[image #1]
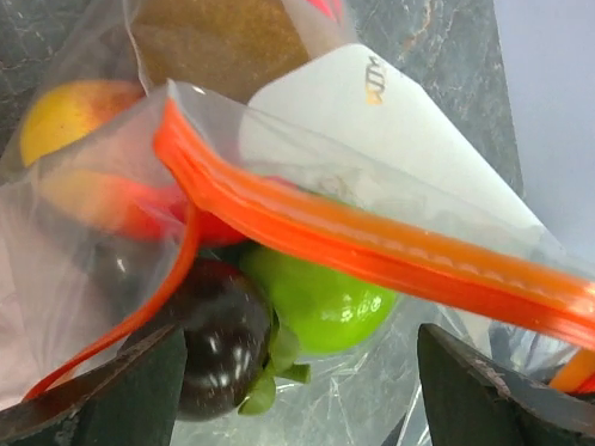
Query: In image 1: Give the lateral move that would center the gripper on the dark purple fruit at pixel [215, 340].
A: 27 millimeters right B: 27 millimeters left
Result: B
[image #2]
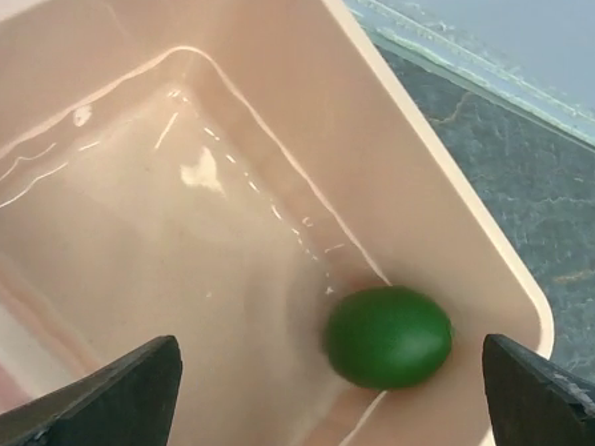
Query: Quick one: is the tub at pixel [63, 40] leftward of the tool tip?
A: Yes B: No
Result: A
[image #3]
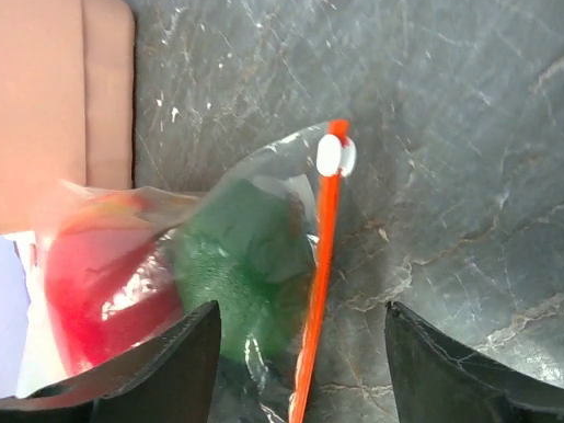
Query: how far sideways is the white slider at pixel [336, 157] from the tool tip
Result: 14 millimeters right
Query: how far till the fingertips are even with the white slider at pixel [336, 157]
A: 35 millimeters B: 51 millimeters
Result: B
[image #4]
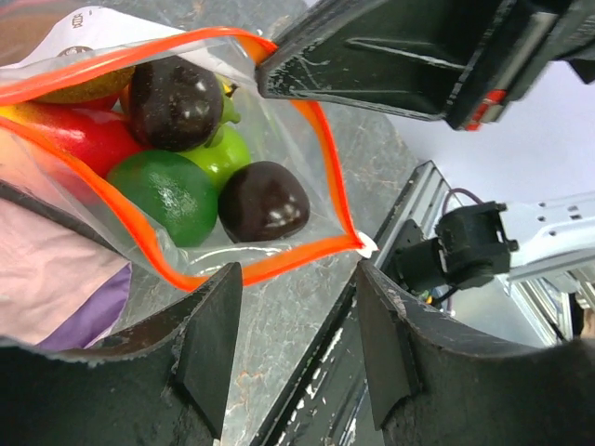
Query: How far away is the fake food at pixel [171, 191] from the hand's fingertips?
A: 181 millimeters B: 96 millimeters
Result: B
